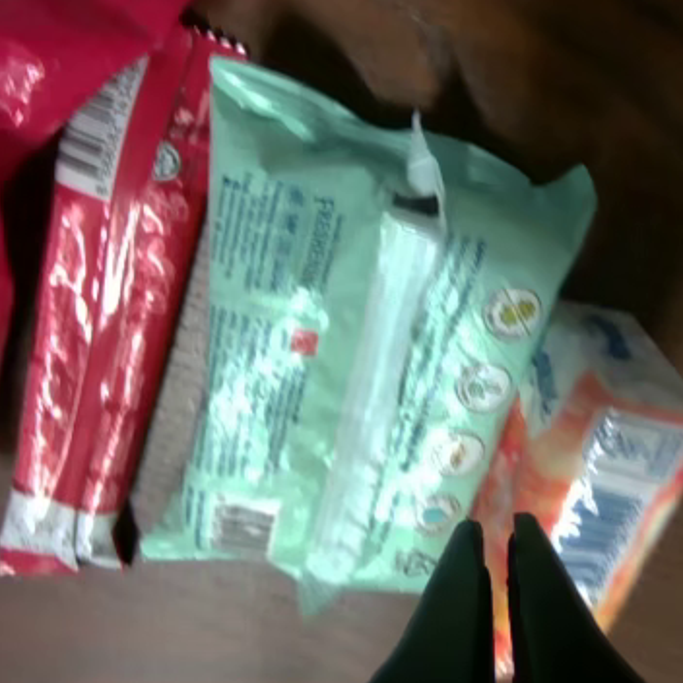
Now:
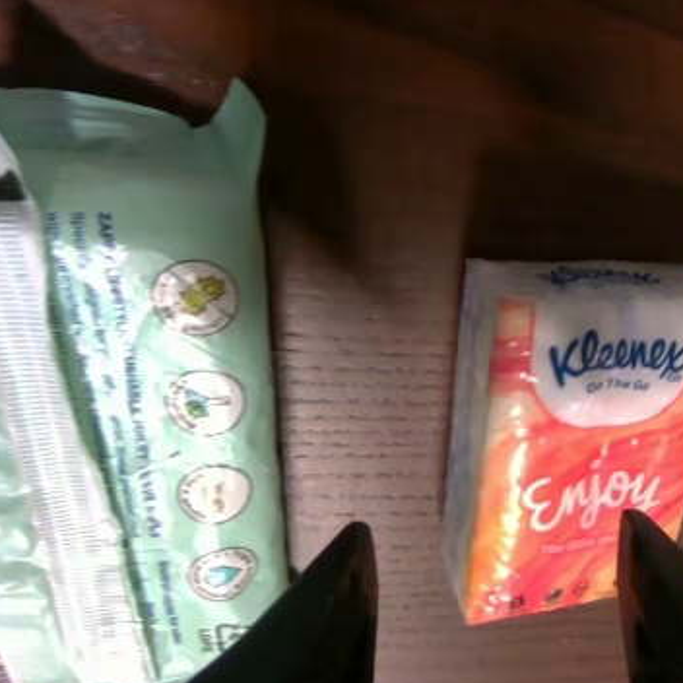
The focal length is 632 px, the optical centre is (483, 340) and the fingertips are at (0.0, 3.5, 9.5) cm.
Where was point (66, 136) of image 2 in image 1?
[464, 177]
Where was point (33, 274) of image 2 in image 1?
[424, 269]
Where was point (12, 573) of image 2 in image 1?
[310, 465]
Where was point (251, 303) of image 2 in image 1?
[541, 328]
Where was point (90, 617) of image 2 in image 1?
[337, 515]
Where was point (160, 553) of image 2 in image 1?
[400, 485]
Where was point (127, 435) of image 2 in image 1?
[422, 394]
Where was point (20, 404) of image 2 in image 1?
[373, 352]
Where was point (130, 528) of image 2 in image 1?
[391, 459]
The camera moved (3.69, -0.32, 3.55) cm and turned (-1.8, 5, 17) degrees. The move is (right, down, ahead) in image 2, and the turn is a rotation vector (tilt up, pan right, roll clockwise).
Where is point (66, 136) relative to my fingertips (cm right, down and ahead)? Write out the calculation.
Same point in image 1: (464, 177)
Lens distortion: small
Without the rotation = (464, 177) rotated by (1.8, -5, -17) degrees = (358, 175)
Disparity in x = 358 - 66 = 292 px
Pixels from centre = 358 - 483 = -125 px
Depth = (focal length * move right - pixels from centre * move ahead) / disparity = (632 * 3.69 - (-125) * 3.55) / 292 = (2332.08 - (-443.75)) / 292 = 2775.83 / 292 = 9.5 cm
Right of the camera = (x - centre x) * depth / focal length = (66 - 483) * 9.5 / 632 = -6.3 cm
Down from the camera = (y - centre y) * depth / focal length = (136 - 340) * 9.5 / 632 = -3.1 cm
From the fingertips = (right, down, depth) - fingertips = (-6.3, -3.1, 9.5) - (0.0, 3.5, 9.5) = (-6.3, -6.6, 0.0) cm
Between the fingers? no
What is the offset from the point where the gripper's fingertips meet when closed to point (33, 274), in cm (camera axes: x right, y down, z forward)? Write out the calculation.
Same point in image 1: (424, 269)
Lens distortion: small
Without the rotation = (424, 269) rotated by (1.8, -5, -17) degrees = (347, 277)
Disparity in x = 347 - 33 = 314 px
Pixels from centre = 347 - 483 = -136 px
Depth = (focal length * move right - pixels from centre * move ahead) / disparity = (632 * 3.69 - (-136) * 3.55) / 314 = (2332.08 - (-482.8)) / 314 = 2814.88 / 314 = 9.0 cm
Right of the camera = (x - centre x) * depth / focal length = (33 - 483) * 9.0 / 632 = -6.4 cm
Down from the camera = (y - centre y) * depth / focal length = (274 - 340) * 9.0 / 632 = -0.9 cm
From the fingertips = (right, down, depth) - fingertips = (-6.4, -0.9, 9.0) - (0.0, 3.5, 9.5) = (-6.4, -4.4, -0.5) cm
Between the fingers? no
